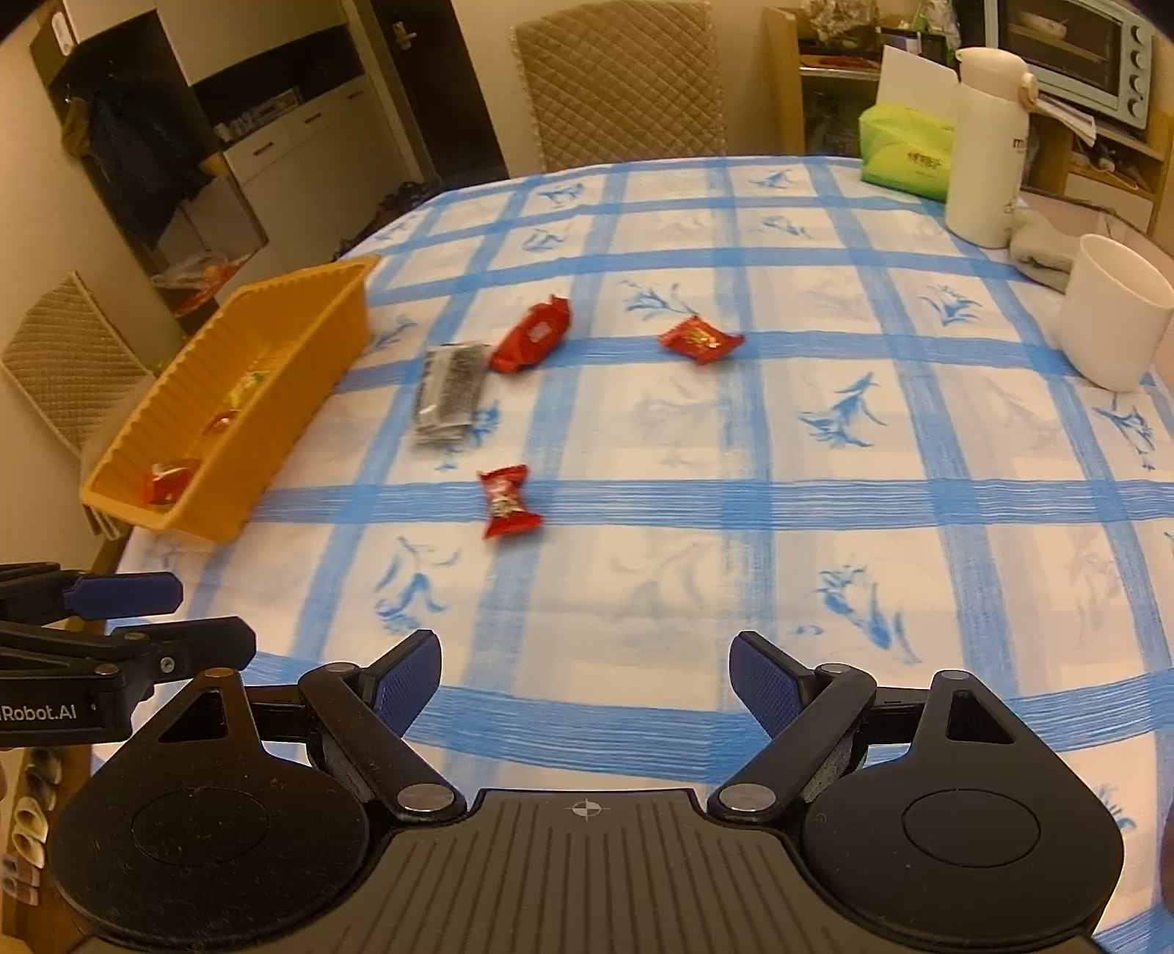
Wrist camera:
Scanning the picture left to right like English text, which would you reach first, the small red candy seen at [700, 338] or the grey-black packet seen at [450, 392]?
the grey-black packet
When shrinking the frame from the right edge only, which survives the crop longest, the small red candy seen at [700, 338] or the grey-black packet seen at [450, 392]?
the grey-black packet
